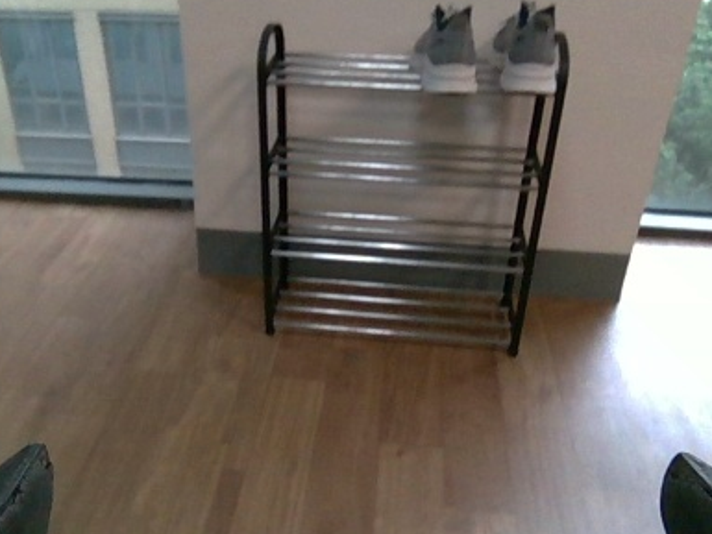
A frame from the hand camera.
- spatial distance the shoe rack at [400, 161] to point [67, 36]: 0.91 m
- distance from camera to the shoe rack at [400, 161]: 1.42 m
- lens-to-point [465, 442] distance: 1.17 m
- excess range of point [67, 36] relative to point [104, 359]: 0.42 m
